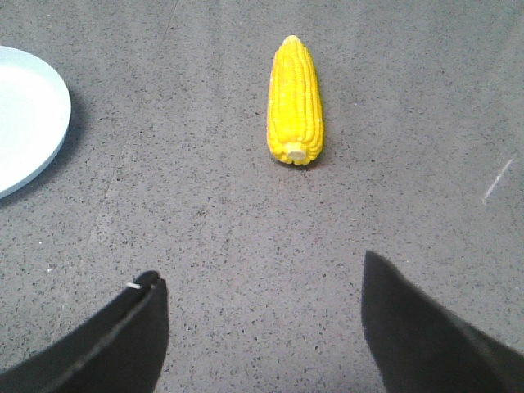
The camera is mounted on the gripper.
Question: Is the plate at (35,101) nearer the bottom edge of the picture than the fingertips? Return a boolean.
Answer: False

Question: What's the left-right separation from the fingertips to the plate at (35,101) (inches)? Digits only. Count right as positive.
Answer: -9.1

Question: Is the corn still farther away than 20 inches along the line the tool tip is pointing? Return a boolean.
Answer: False

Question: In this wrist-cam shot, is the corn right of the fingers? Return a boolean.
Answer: True

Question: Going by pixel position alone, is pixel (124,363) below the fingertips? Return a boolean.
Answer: True

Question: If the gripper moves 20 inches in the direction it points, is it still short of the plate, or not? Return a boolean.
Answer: False

